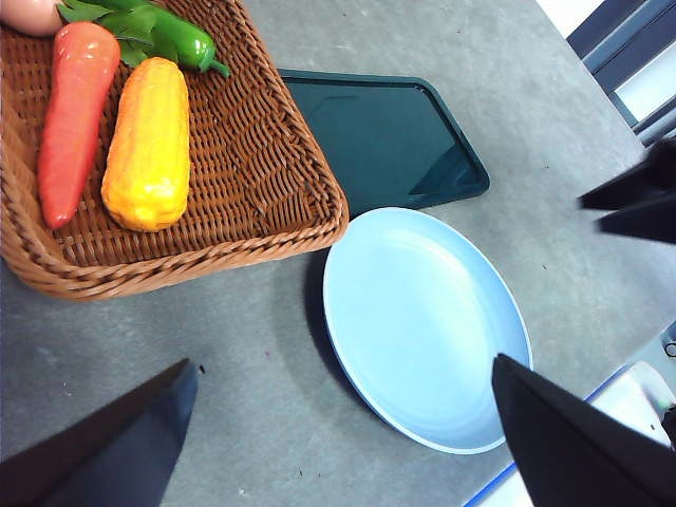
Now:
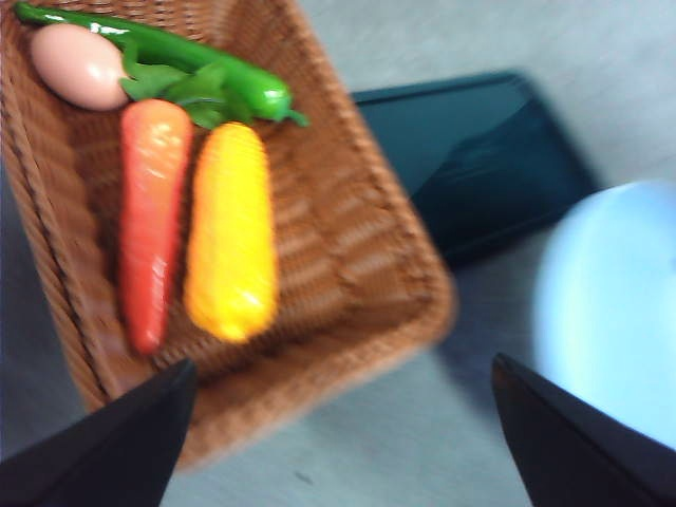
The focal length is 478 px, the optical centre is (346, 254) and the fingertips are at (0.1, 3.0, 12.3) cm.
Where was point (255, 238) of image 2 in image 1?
[173, 141]
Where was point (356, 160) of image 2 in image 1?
[271, 103]
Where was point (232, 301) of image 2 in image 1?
[147, 186]
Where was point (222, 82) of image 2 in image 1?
[153, 25]
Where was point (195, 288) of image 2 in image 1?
[113, 175]
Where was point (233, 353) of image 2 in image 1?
[146, 253]
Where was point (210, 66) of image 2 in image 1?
[142, 8]
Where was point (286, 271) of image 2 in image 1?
[204, 195]
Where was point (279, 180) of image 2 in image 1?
[201, 122]
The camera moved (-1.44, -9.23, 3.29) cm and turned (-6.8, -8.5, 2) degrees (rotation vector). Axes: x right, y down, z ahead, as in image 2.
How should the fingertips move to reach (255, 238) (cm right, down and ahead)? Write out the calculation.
Match in image 1: (173, 141)
Lens distortion: small
Without the rotation = (173, 141) rotated by (6.8, 8.5, -2) degrees = (241, 90)
Parallax in y = 90 - 238 = -148 px
Pixels from centre = 90 - 254 = -164 px
Depth = (focal length * move down - pixels from centre * move ahead) / parallax = (478 * (-9.23) - (-164) * 3.29) / (-148) = (-4411.94 - (-539.56)) / (-148) = -3872.38 / (-148) = 26.2 cm
Right of the camera = (x - centre x) * depth / focal length = (255 - 346) * 26.2 / 478 = -5.0 cm
Down from the camera = (y - centre y) * depth / focal length = (238 - 254) * 26.2 / 478 = -0.9 cm
From the fingertips = (right, down, depth) - fingertips = (-5.0, -0.9, 26.2) - (0.1, 3.0, 12.3) = (-5.1, -3.9, 13.9) cm
Between the fingers? no
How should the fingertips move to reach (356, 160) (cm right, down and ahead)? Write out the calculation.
Match in image 1: (271, 103)
Lens distortion: small
Without the rotation = (271, 103) rotated by (6.8, 8.5, -2) degrees = (334, 42)
Parallax in y = 42 - 160 = -118 px
Pixels from centre = 42 - 254 = -212 px
Depth = (focal length * move down - pixels from centre * move ahead) / parallax = (478 * (-9.23) - (-212) * 3.29) / (-118) = (-4411.94 - (-697.48)) / (-118) = -3714.46 / (-118) = 31.5 cm
Right of the camera = (x - centre x) * depth / focal length = (356 - 346) * 31.5 / 478 = 0.7 cm
Down from the camera = (y - centre y) * depth / focal length = (160 - 254) * 31.5 / 478 = -6.2 cm
From the fingertips = (right, down, depth) - fingertips = (0.7, -6.2, 31.5) - (0.1, 3.0, 12.3) = (0.6, -9.2, 19.2) cm
Between the fingers? no
